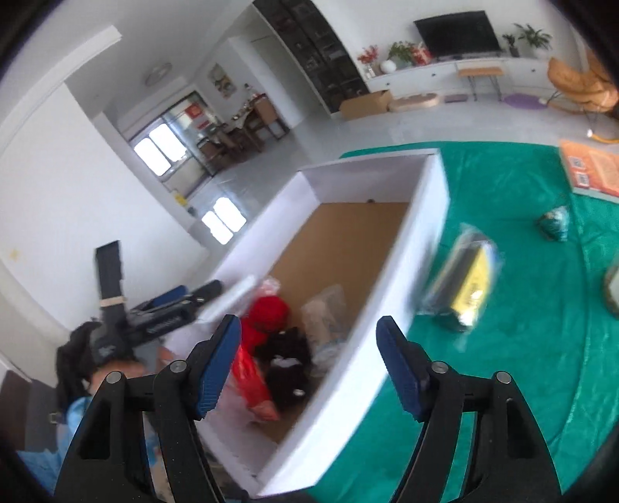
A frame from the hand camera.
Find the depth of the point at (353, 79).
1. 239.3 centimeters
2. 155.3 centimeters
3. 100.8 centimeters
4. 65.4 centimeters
1. 239.3 centimeters

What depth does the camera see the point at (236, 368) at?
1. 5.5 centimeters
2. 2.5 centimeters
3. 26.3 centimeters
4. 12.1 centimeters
3. 26.3 centimeters

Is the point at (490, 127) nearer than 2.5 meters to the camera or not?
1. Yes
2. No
1. Yes

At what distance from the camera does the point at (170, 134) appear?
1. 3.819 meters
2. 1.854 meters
1. 3.819 meters

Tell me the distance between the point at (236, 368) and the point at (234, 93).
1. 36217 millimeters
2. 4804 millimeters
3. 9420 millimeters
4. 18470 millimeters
2. 4804 millimeters

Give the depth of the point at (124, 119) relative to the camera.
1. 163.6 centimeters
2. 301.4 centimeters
2. 301.4 centimeters

